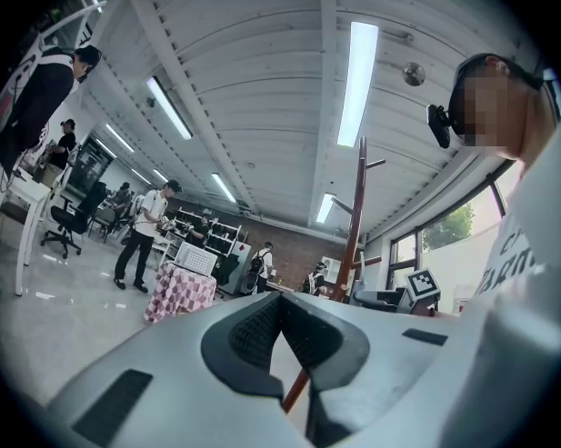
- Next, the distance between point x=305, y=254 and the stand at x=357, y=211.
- 399cm
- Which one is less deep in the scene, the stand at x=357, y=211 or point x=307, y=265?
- the stand at x=357, y=211
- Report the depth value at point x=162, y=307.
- 98cm
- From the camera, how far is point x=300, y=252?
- 428cm
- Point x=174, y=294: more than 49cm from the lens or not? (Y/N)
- Y
